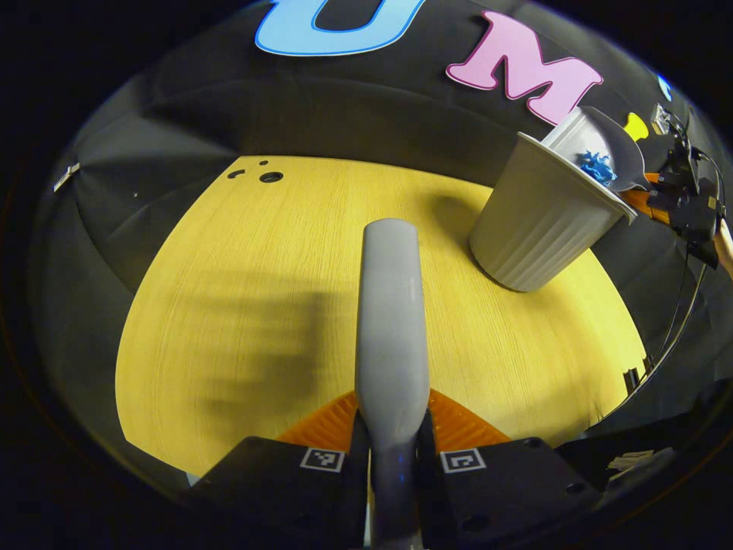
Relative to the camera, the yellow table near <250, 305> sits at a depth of 28.7 centimetres.
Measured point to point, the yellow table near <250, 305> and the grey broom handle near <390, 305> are 23.1 centimetres apart.
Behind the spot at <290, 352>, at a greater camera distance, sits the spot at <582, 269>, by 21.1 centimetres.
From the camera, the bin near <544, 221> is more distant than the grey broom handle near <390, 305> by 12.8 centimetres.
